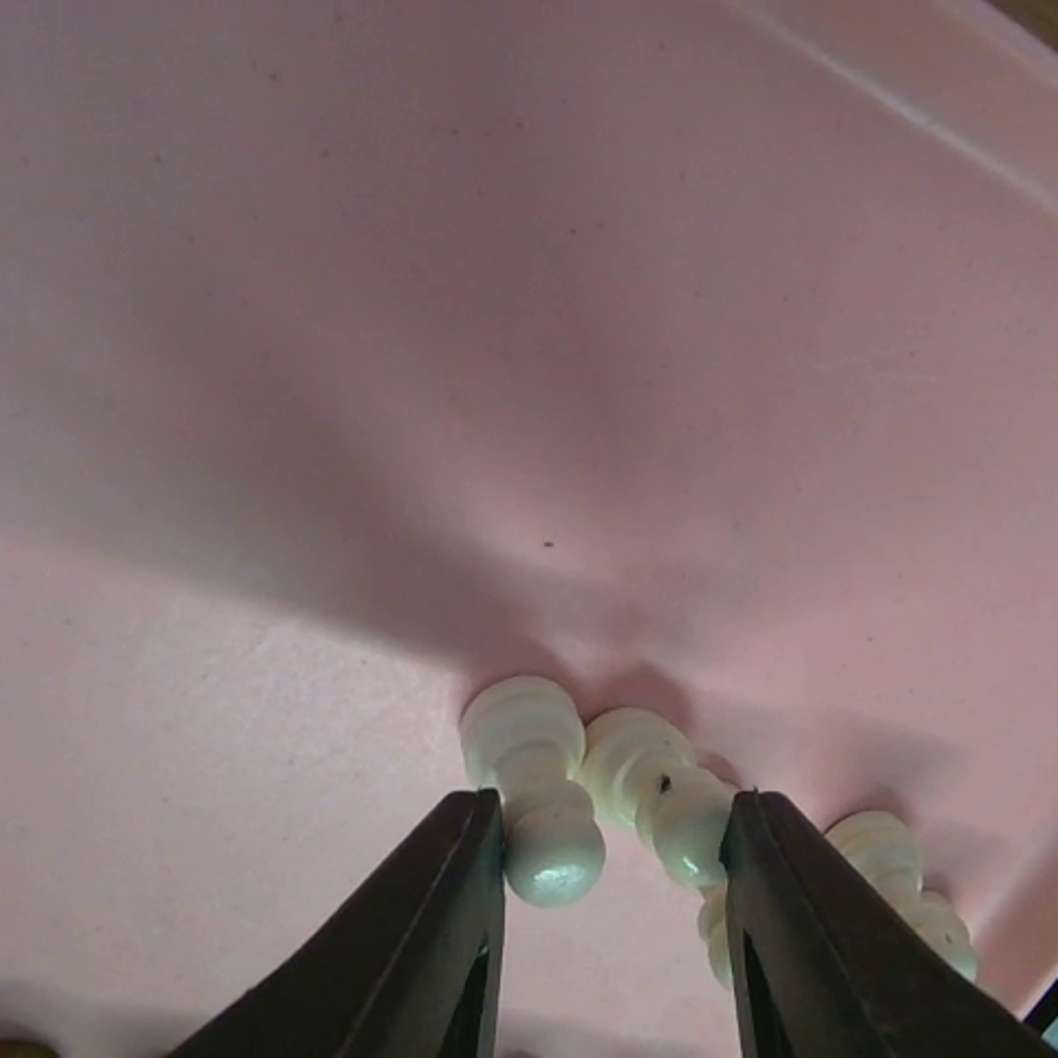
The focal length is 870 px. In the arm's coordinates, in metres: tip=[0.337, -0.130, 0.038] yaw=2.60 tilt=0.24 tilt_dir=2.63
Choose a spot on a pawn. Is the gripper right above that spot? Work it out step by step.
Pawn: at (523, 732)
Going straight down, the gripper lands at: (606, 811)
Error right in the picture: about -0.008 m
Error up in the picture: about 0.003 m
Picture right, in the arm's axes = (cos(yaw), sin(yaw)) = (cos(2.60), sin(2.60)) = (-0.857, 0.516)
Picture up, in the arm's axes = (-sin(yaw), cos(yaw)) = (-0.516, -0.857)
Move = error right * picture right + error up * picture up = -0.008 * (-0.857, 0.516) + 0.003 * (-0.516, -0.857) = (0.005, -0.007) m
Target = tip + move = (0.337, -0.130) + (0.005, -0.007) = (0.342, -0.137) m
Distance to move = sqrt(0.005^2 + (-0.007)^2) = 0.009 m
Lined up (within 0.02 m)? 0.009 < 0.02, so yes
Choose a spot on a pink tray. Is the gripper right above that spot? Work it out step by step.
Pink tray: at (787, 375)
Going straight down, the gripper lands at: (606, 811)
Error right in the picture: about 0.027 m
Error up in the picture: about 0.045 m
Picture right, in the arm's axes = (cos(yaw), sin(yaw)) = (cos(2.60), sin(2.60)) = (-0.857, 0.516)
Picture up, in the arm's axes = (-sin(yaw), cos(yaw)) = (-0.516, -0.857)
Move = error right * picture right + error up * picture up = 0.027 * (-0.857, 0.516) + 0.045 * (-0.516, -0.857) = (-0.046, -0.025) m
Target = tip + move = (0.337, -0.130) + (-0.046, -0.025) = (0.291, -0.155) m
Distance to move = sqrt((-0.046)^2 + (-0.025)^2) = 0.052 m
Lined up (within 0.02 m)? 0.052 >= 0.02, so no
